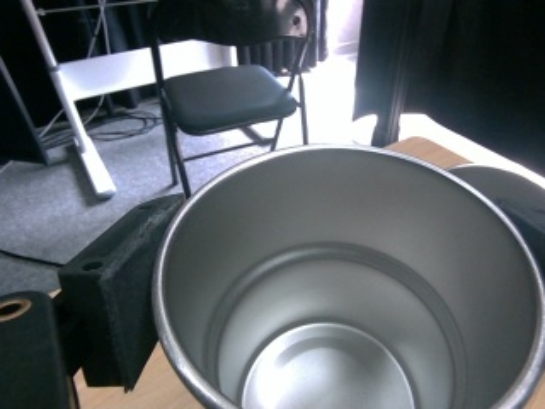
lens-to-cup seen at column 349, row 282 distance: 0.11 m.
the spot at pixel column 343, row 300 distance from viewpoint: 0.11 m.
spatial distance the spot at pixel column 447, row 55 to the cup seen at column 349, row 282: 1.59 m.
